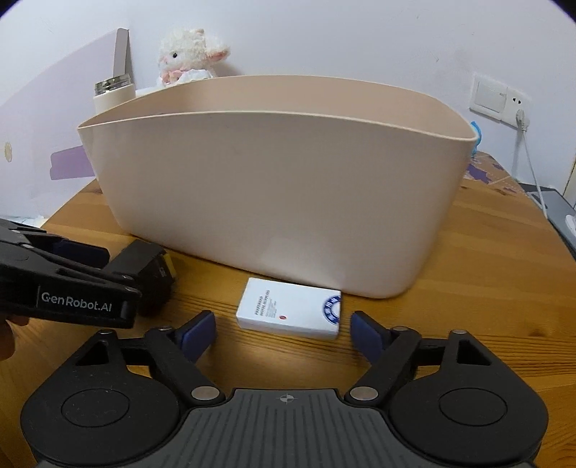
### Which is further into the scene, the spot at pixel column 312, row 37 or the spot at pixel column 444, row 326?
spot at pixel column 312, row 37

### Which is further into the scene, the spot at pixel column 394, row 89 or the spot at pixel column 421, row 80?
spot at pixel column 421, row 80

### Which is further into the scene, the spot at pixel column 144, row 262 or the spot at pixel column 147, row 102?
spot at pixel column 147, row 102

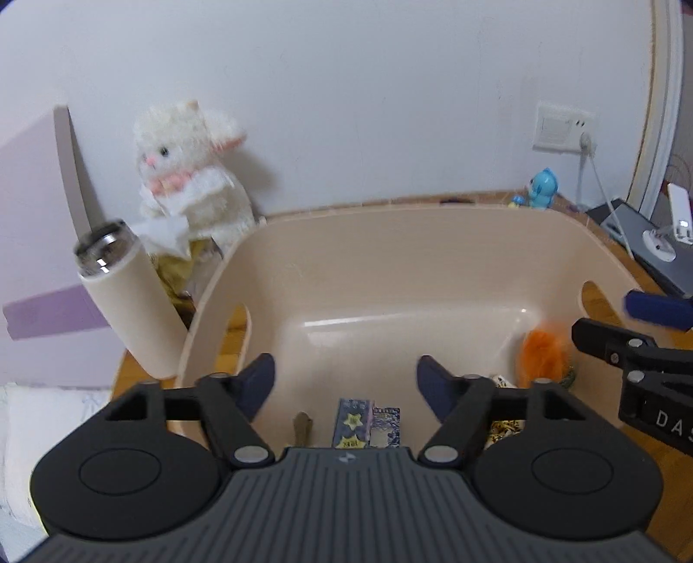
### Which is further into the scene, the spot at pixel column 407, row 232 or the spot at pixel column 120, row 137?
spot at pixel column 120, row 137

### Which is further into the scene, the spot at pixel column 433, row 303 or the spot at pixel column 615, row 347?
spot at pixel column 433, row 303

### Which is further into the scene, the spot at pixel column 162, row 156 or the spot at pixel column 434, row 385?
spot at pixel column 162, row 156

